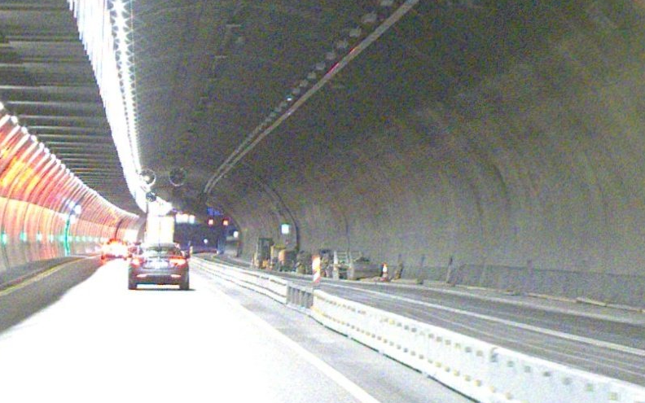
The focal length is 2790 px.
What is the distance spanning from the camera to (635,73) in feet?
186

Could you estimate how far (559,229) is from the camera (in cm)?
7807

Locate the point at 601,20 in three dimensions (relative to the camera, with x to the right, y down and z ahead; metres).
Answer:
(5.49, -3.53, 55.47)

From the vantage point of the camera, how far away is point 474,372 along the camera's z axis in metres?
27.5

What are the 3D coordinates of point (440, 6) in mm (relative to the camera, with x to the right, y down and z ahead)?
(2832, -4660, 67274)

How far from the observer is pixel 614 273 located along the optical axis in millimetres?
68167

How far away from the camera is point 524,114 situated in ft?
246

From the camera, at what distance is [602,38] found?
5700 cm

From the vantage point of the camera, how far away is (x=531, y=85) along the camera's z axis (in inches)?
2741

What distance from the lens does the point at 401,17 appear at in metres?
72.0

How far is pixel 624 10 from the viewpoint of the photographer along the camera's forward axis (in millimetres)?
51234
